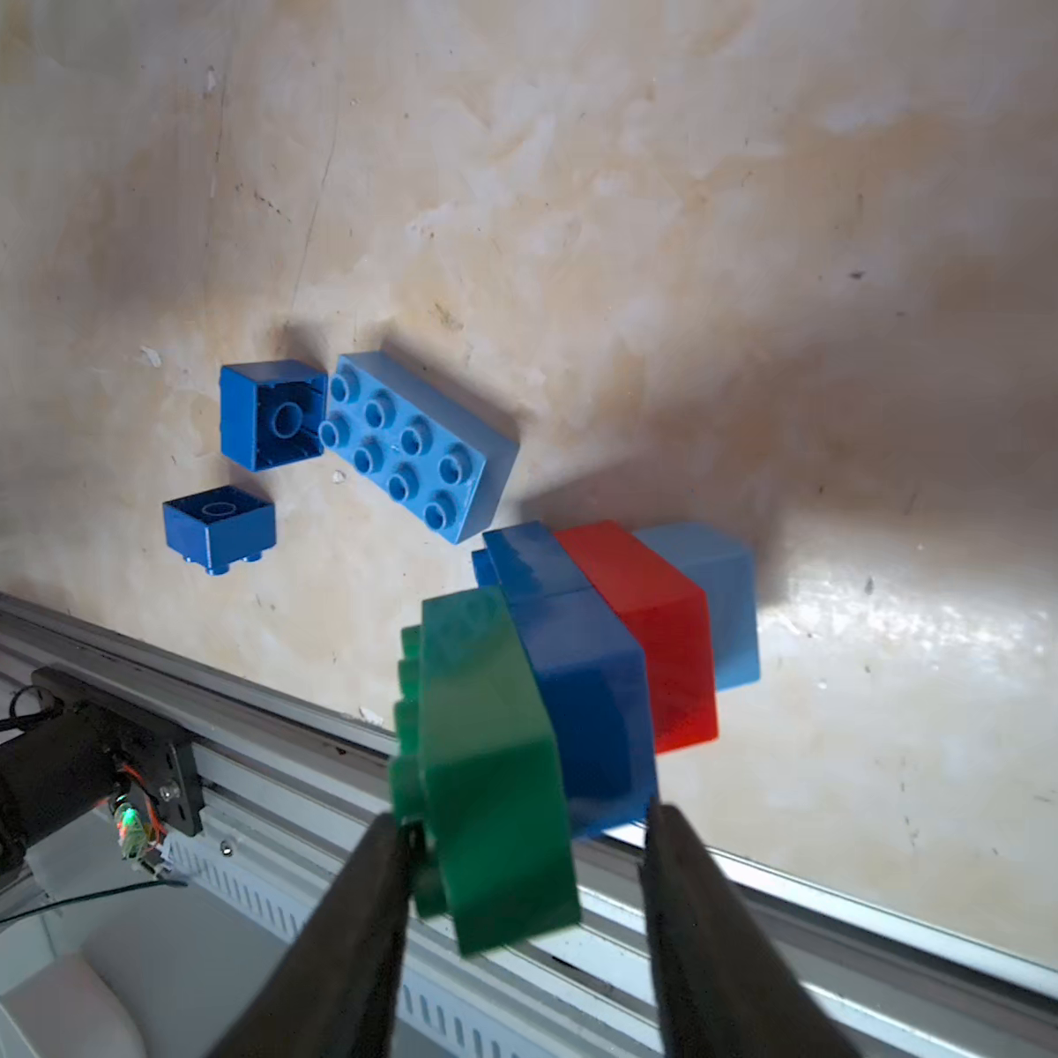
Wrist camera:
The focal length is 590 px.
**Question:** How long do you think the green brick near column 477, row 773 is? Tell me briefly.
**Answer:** around 6.4 centimetres

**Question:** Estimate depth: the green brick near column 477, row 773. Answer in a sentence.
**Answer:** I'd estimate 8.3 centimetres.

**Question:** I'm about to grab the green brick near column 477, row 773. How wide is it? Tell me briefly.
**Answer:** Around 2.5 centimetres, I'd say.

